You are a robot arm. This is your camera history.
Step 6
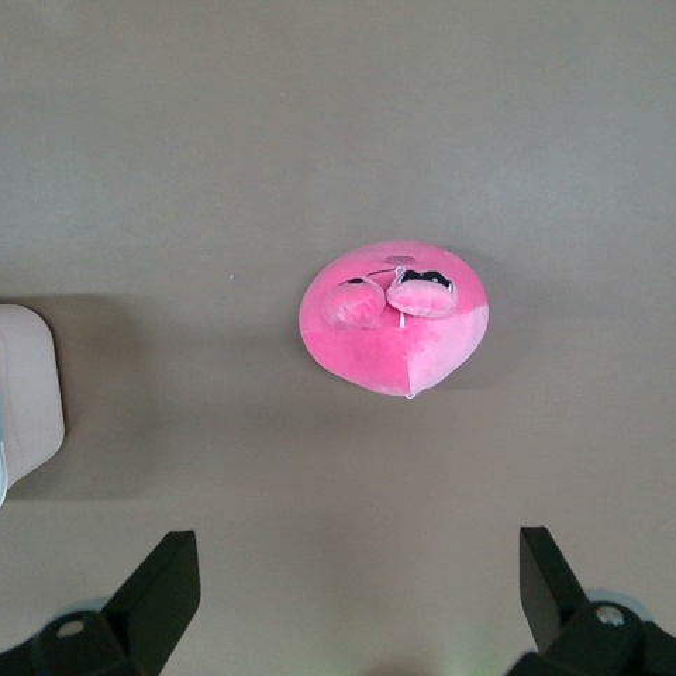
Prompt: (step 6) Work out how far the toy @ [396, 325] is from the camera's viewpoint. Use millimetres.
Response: 470 mm

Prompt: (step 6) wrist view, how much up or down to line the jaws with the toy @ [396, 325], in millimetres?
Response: 36 mm up

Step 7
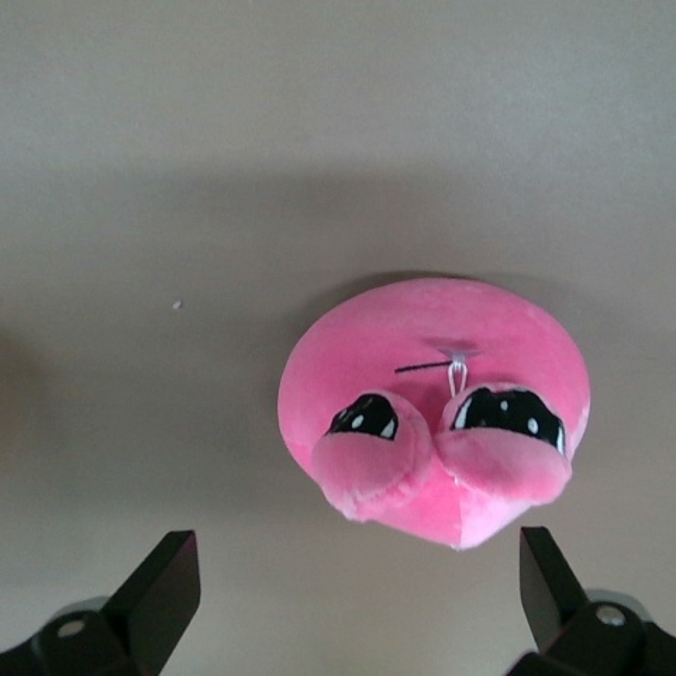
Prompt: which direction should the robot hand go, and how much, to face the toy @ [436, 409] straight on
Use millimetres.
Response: 30 mm to the right and 18 mm up

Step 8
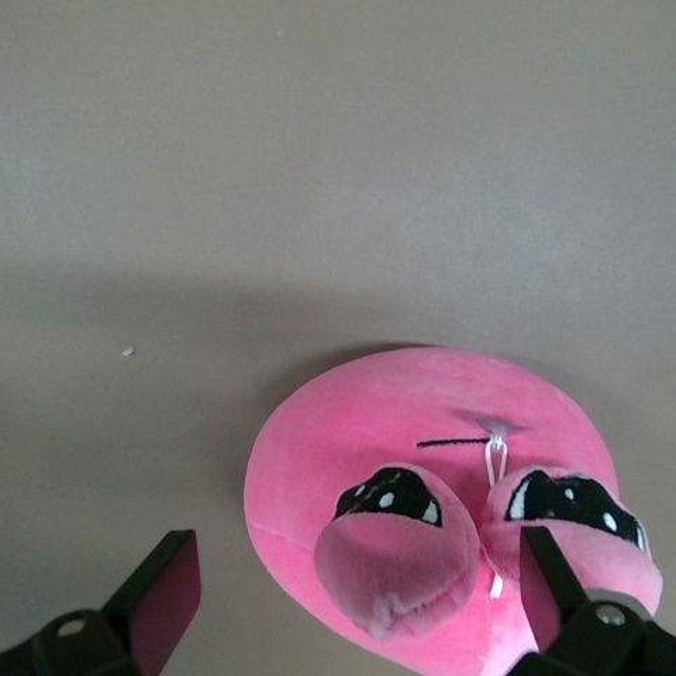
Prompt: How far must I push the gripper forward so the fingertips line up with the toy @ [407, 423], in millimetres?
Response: 64 mm

